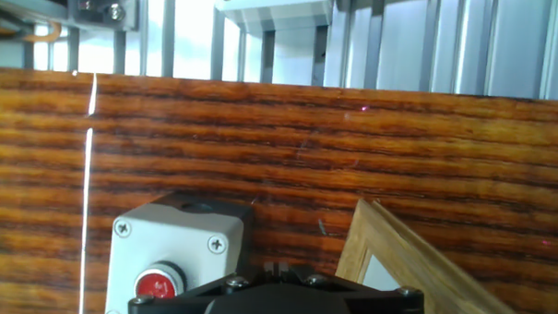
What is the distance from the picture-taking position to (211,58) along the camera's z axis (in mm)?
323

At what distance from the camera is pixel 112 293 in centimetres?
26.3

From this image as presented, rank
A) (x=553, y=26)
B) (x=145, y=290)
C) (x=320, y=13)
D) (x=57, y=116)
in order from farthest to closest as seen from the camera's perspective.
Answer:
1. (x=57, y=116)
2. (x=553, y=26)
3. (x=320, y=13)
4. (x=145, y=290)

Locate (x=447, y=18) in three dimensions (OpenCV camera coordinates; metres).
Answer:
(0.121, -0.100, 0.298)

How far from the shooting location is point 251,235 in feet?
1.074

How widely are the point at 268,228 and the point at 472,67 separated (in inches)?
7.60

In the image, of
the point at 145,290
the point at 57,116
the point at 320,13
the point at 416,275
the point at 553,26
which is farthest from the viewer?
the point at 57,116

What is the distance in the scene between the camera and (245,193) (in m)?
0.330

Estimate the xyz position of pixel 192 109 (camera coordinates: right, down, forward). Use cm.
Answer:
(-6.8, -3.7, 32.8)

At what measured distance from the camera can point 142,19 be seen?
1.074 feet

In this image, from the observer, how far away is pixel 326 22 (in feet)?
0.979

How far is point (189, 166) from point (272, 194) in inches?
2.76

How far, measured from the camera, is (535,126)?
0.297m

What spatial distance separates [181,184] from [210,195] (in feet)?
0.084

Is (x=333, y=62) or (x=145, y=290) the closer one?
(x=145, y=290)

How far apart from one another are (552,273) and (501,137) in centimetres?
10.8

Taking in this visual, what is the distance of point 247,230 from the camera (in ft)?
1.023

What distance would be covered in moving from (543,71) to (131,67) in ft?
1.006

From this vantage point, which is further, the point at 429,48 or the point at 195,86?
the point at 195,86

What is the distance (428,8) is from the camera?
300mm

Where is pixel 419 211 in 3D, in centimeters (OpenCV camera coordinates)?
(10.6, 4.1, 31.4)

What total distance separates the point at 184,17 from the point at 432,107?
19.9cm

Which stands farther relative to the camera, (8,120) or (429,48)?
(8,120)
